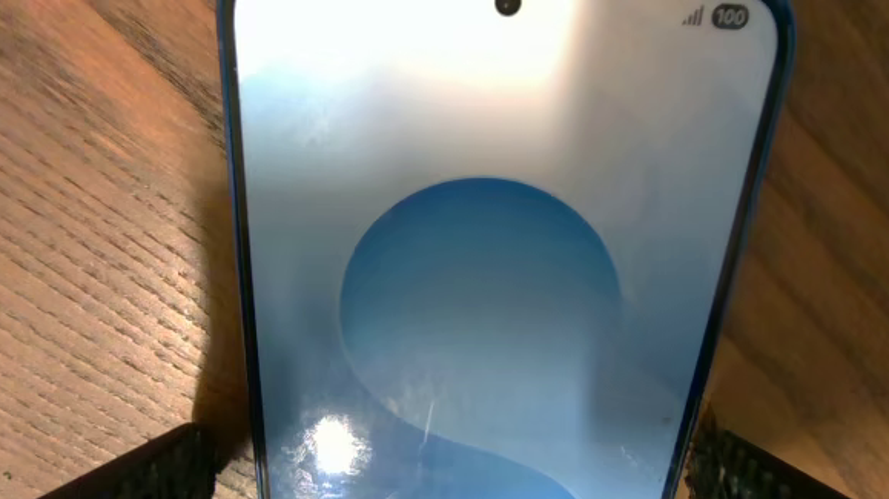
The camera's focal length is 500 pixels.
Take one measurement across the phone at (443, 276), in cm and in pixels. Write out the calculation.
Physical size: about 8.1 cm
Edge pixels: (241, 276), (730, 276)
Size in pixels = 730 - 241 = 489 px
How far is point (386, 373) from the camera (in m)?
0.086
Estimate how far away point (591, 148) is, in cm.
7.2
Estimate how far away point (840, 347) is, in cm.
9.0
